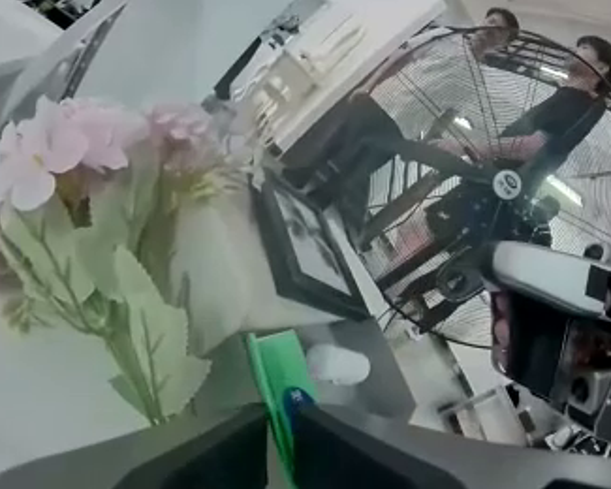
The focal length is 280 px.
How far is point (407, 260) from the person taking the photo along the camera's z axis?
2.542 ft

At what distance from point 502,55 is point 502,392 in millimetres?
2809

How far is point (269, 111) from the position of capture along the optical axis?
2.808 m

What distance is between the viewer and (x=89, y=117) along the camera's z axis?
0.290ft

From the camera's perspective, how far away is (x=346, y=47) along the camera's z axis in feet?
8.006

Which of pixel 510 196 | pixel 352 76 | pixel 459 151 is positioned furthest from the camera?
pixel 352 76

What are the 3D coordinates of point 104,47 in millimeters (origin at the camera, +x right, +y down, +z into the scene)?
(-333, -345, 364)

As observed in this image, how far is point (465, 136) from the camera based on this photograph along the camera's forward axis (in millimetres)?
625

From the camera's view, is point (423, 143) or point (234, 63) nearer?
point (234, 63)

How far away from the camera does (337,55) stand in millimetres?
2485

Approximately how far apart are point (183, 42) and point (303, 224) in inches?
15.84

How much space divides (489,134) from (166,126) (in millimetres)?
720

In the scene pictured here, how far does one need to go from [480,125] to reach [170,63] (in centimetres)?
67.3

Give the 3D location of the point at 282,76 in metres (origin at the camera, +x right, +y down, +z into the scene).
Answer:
(-0.189, -1.608, 2.499)

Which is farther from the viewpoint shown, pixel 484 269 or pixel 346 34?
pixel 346 34

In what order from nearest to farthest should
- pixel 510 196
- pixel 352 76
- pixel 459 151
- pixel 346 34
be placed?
pixel 510 196, pixel 459 151, pixel 352 76, pixel 346 34

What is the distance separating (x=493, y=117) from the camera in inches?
23.13

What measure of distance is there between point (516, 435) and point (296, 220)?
3.020 meters

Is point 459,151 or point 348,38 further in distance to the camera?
point 348,38

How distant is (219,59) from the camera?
0.434m

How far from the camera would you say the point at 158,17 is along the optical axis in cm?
36.3

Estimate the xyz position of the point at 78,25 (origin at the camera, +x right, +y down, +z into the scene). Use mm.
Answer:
(-379, -390, 333)

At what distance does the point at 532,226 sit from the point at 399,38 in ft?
7.471
